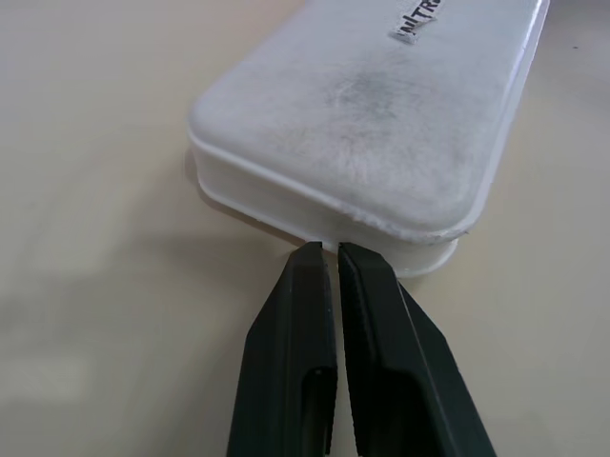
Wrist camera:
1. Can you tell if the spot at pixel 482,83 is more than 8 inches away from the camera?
No.
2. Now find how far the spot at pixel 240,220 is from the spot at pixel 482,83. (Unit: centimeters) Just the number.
8.6
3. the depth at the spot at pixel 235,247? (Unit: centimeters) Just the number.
11.5
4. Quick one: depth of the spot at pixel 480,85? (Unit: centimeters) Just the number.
11.4
